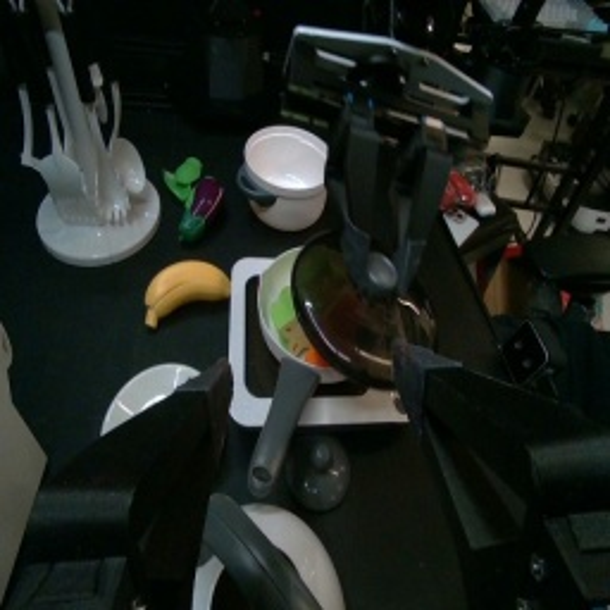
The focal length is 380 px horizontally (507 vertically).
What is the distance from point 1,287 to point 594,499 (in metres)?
0.452

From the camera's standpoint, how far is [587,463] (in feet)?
0.235

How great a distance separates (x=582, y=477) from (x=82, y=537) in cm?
9.5

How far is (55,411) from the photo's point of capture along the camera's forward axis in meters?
0.300

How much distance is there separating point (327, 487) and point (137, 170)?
12.85 inches

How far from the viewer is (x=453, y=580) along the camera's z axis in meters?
0.275

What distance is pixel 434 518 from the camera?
296mm

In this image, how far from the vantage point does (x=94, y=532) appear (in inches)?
2.69

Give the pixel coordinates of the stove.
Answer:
(251, 382)

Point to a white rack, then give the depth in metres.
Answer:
[84,167], 0.366 metres

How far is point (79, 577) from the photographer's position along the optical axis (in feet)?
0.222

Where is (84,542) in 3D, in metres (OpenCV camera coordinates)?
(-0.041, 0.032, 0.068)

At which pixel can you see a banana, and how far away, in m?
[187,289], 0.357 m

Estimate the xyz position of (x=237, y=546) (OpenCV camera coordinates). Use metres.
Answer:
(-0.028, 0.072, 0.150)

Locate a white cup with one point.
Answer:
(284, 172)

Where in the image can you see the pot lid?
(358,306)

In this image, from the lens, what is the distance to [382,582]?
0.267 metres

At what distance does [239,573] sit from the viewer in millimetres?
146

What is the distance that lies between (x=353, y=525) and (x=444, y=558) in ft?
0.233
